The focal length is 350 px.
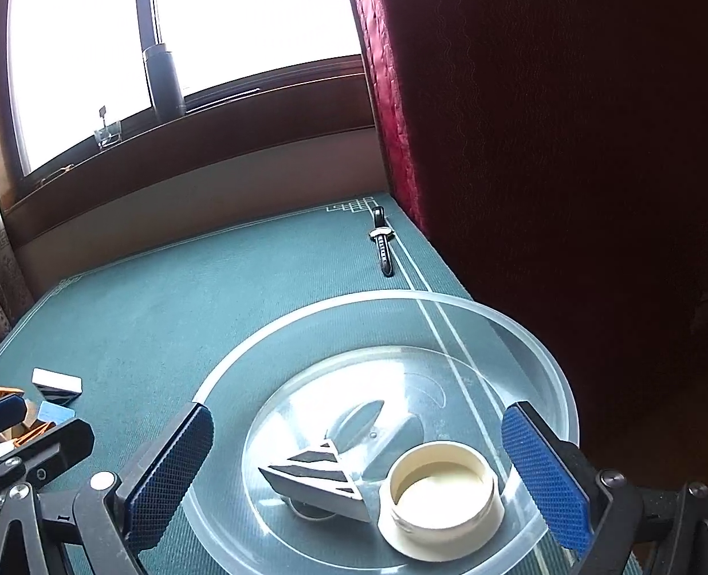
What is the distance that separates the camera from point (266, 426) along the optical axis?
223 mm

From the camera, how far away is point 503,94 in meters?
0.381

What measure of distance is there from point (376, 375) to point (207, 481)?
0.138m

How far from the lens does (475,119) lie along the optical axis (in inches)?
15.58

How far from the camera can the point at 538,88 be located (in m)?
0.375

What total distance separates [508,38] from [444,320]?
1.271 ft

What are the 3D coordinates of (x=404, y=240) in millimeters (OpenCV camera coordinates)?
(63, -59, 443)

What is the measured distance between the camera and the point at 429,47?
0.356m

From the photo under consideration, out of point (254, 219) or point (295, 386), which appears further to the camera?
point (254, 219)

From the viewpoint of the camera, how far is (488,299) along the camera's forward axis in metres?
0.503

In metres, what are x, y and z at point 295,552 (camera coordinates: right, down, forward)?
(-0.031, 0.135, 0.141)

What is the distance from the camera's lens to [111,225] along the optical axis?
2.158 feet

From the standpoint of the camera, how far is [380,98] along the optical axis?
0.504m

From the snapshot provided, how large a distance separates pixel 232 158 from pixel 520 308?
0.594 meters

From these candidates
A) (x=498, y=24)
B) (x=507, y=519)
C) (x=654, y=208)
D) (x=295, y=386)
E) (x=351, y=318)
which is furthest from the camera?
(x=654, y=208)

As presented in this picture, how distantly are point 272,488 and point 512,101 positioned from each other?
0.491 meters

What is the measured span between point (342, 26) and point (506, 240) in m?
0.630

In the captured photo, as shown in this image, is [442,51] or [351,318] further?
[442,51]

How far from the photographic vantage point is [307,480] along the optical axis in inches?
5.87

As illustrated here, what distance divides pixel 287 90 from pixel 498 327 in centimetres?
58.9

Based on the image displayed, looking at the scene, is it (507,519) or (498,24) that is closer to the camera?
(507,519)

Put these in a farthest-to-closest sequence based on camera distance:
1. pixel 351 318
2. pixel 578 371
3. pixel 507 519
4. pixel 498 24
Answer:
pixel 578 371
pixel 498 24
pixel 351 318
pixel 507 519

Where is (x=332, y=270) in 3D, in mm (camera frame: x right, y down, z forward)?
(-25, -19, 406)
